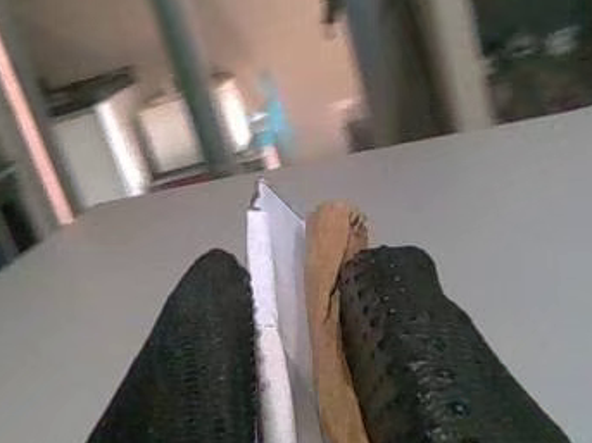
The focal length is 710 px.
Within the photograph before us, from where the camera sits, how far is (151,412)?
6.3 centimetres

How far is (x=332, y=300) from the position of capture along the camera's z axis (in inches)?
3.71

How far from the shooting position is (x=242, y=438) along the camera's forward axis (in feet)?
0.203

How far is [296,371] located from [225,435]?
2.2cm

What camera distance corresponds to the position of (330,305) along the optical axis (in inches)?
3.68

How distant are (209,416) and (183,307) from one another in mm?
20

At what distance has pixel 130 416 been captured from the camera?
64 mm

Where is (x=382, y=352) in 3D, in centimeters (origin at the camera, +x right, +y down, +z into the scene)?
(0.9, 1.4, 7.3)

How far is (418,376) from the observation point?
6.7 centimetres

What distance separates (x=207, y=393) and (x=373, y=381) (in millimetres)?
18

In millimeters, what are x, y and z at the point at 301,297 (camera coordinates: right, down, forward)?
(1, 10, 95)

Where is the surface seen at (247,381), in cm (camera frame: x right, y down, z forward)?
(-0.5, 1.6, 7.0)

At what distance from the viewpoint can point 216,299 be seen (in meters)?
0.082

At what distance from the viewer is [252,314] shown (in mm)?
84

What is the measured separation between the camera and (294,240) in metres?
0.105
